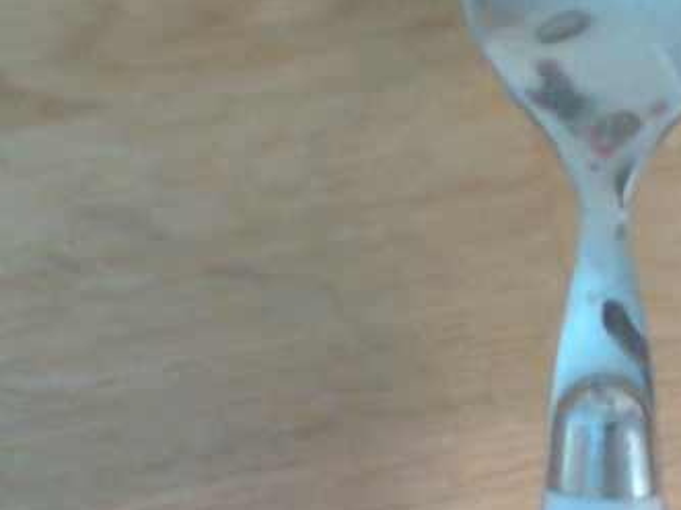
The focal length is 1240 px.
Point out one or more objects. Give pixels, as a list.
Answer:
- spoon (607, 208)

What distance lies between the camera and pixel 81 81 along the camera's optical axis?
0.558ft

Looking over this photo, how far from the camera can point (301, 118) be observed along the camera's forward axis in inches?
6.65

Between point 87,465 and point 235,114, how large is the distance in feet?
0.172

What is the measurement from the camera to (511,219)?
0.552ft

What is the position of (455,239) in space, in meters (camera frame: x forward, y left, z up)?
(0.169, -0.016, 0.002)

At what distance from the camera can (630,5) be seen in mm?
135

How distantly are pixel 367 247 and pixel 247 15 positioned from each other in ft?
0.116

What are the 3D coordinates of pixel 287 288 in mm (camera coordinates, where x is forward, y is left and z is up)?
(170, 7, -5)

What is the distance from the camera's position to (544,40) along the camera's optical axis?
0.138 m

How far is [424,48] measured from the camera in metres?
0.168

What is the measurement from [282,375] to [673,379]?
53mm

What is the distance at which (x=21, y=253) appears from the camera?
171mm

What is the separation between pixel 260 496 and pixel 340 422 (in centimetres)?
1.5

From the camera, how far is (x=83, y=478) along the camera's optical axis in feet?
0.563
